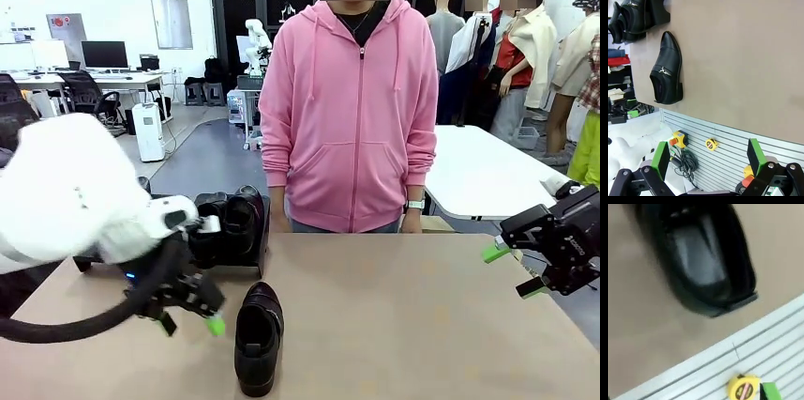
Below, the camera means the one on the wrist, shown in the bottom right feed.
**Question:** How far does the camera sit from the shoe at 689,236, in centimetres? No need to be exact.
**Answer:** 22 cm

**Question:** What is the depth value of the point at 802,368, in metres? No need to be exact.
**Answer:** 0.57 m

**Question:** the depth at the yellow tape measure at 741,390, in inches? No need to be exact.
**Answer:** 19 in

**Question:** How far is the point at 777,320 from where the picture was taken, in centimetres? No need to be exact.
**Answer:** 51 cm

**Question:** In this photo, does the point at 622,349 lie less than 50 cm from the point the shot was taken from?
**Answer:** yes

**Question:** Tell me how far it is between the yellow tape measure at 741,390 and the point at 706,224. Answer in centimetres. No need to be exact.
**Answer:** 36 cm

